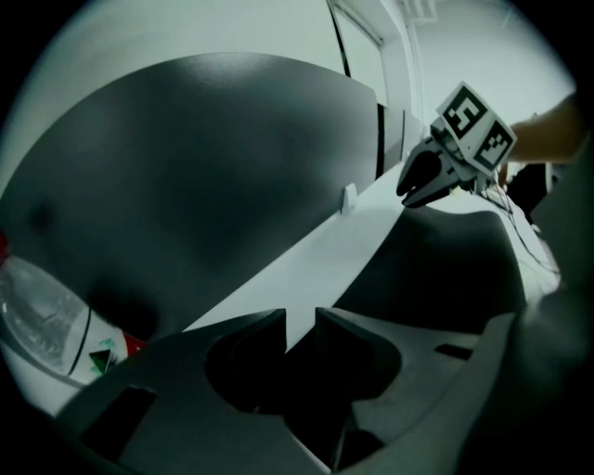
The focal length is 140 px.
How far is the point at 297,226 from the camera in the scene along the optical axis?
0.225m

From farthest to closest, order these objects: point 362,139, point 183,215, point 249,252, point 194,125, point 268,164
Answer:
point 362,139
point 249,252
point 268,164
point 183,215
point 194,125

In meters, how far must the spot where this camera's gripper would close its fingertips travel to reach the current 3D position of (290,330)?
0.068

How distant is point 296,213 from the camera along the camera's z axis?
8.24 inches

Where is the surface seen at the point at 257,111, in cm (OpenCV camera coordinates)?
(-4.1, -12.8, 10.8)

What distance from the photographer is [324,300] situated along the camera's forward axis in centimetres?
16.7

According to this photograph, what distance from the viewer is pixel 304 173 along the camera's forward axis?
0.185 metres

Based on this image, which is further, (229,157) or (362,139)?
(362,139)

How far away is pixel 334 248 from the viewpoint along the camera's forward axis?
0.753 feet

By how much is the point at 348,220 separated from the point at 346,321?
0.234 metres

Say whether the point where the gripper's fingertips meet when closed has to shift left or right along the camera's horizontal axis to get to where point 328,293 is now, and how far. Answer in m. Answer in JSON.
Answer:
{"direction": "right", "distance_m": 0.031}

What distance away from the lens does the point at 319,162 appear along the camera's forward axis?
19.4 centimetres

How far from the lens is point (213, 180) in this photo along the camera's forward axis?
0.114m

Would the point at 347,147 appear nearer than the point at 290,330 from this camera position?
No

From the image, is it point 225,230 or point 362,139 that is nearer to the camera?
point 225,230

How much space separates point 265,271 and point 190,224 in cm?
13.1

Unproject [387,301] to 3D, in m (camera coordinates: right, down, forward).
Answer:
(0.110, 0.077, 0.148)

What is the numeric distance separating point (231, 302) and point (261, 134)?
22.0 cm

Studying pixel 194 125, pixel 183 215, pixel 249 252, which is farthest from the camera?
pixel 249 252

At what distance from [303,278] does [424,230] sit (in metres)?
0.247

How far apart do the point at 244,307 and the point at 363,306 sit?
15.6cm

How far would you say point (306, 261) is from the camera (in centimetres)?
22.0

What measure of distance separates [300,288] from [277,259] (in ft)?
0.224

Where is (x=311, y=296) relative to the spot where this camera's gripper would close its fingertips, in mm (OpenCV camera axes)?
(9, 22, 65)

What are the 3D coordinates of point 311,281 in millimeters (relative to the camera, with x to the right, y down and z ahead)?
(18, 60, 192)

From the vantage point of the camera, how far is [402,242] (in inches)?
8.17

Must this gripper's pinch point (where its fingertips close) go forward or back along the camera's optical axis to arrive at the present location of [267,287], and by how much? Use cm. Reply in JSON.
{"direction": "forward", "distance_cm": 8.6}
